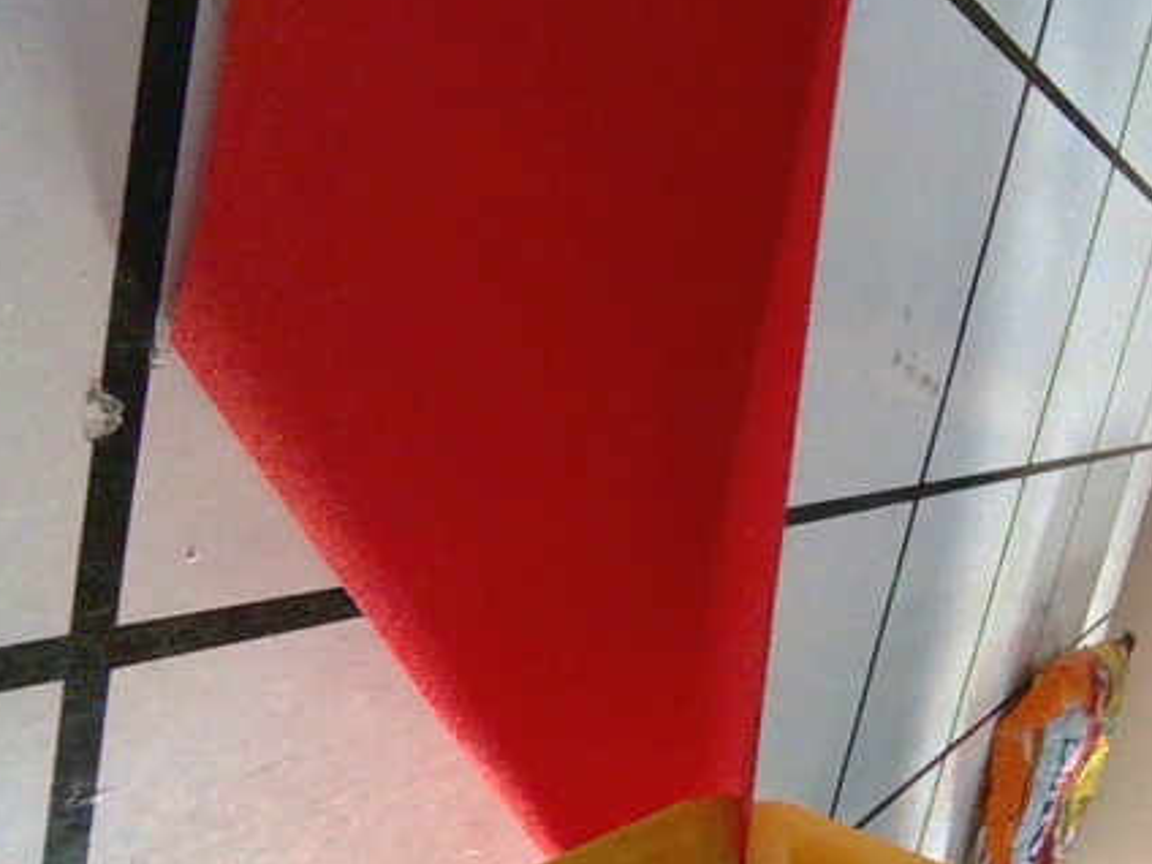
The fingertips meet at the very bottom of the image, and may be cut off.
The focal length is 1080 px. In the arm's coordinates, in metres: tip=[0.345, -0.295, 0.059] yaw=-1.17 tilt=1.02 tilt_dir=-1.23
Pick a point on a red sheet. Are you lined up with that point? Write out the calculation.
Red sheet: pixel (400, 224)
Where the gripper would land, going straight down: (346, 662)
Gap right in the picture ≈ 0.011 m
Gap up in the picture ≈ 0.046 m
Picture right, in the arm's axes = (cos(yaw), sin(yaw)) = (cos(-1.17), sin(-1.17)) = (0.390, -0.921)
Picture up, in the arm's axes = (-sin(yaw), cos(yaw)) = (0.921, 0.390)
Move = gap right × picture right + gap up × picture up = 0.011 × (0.390, -0.921) + 0.046 × (0.921, 0.390) = (0.047, 0.008) m
New position = tip + move = (0.345, -0.295) + (0.047, 0.008) = (0.392, -0.287) m
Distance to move = √(0.047² + 0.008²) = 0.048 m
Lined up (within 0.02 m)? 0.048 ≥ 0.02, so no
